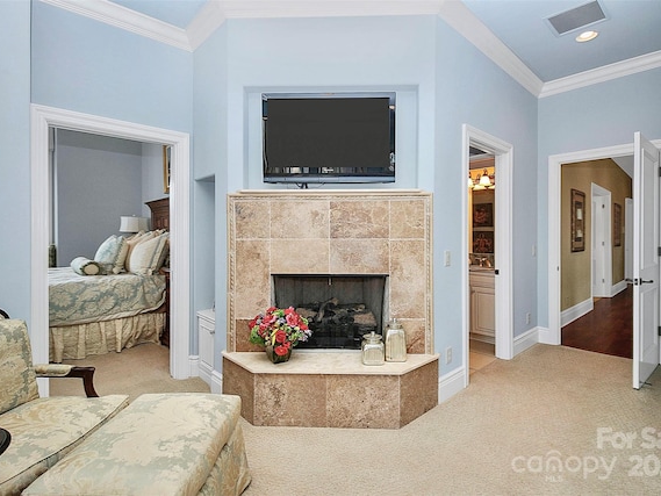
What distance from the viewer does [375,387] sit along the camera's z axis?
2.47 meters

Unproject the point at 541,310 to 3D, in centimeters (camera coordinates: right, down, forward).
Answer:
(232, 69, 422)

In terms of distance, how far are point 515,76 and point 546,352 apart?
9.04 feet

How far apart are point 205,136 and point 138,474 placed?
250cm

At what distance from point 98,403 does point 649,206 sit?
3986 millimetres

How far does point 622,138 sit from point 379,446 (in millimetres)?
3668

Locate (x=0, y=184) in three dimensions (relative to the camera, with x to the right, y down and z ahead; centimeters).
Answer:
(-184, -36, 227)

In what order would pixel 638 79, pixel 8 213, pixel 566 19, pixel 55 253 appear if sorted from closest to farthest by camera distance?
pixel 8 213 → pixel 566 19 → pixel 638 79 → pixel 55 253

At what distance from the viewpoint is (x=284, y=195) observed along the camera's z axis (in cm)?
279

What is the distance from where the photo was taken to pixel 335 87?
2.82 m

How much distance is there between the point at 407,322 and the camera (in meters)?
2.76

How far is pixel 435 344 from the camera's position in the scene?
2813 mm

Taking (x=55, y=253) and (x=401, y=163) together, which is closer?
(x=401, y=163)

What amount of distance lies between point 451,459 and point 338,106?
7.71ft

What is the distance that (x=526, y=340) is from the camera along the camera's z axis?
13.2ft

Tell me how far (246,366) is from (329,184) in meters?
1.40

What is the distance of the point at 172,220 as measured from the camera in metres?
3.32

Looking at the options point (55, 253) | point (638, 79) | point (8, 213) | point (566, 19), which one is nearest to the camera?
point (8, 213)

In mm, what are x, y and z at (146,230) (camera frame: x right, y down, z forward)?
(-2751, -262, 6010)

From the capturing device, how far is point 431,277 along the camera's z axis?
276cm

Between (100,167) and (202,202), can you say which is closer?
(202,202)

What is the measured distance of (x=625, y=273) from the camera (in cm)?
877
